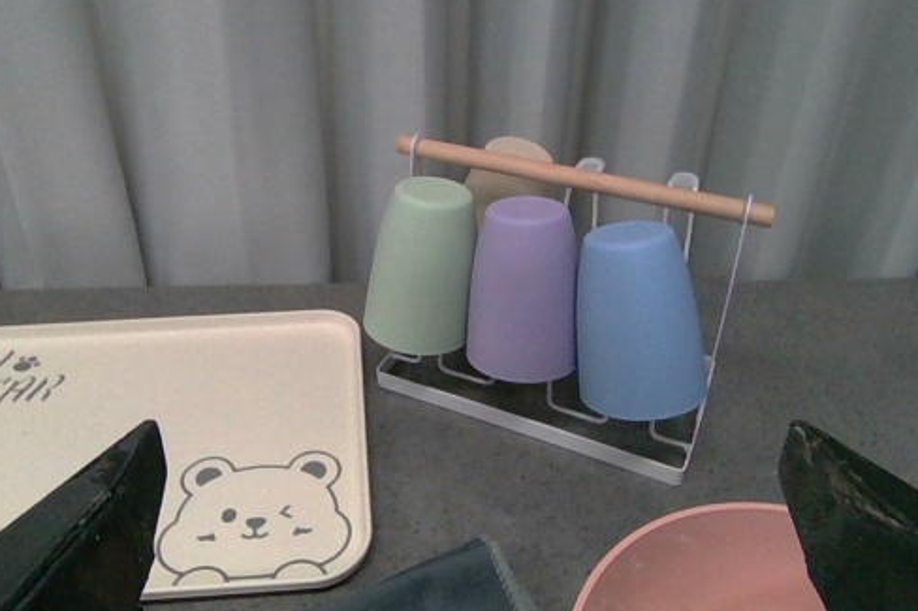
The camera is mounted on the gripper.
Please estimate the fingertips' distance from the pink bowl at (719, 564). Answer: 12.3 inches
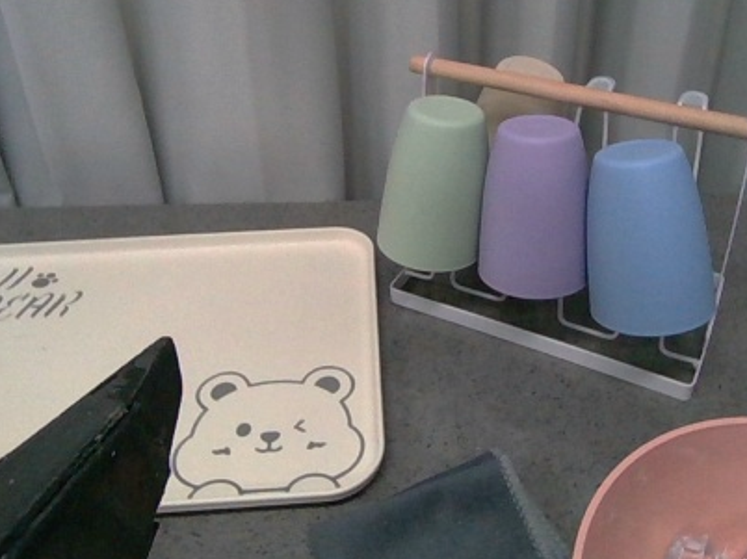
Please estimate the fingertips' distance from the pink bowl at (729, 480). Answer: 12.4 inches
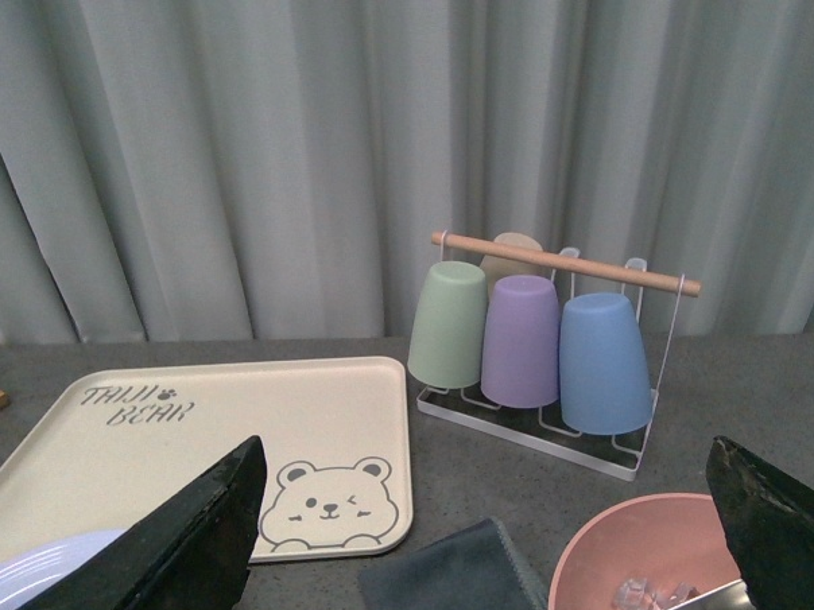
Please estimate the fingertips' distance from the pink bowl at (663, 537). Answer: 12.4 inches
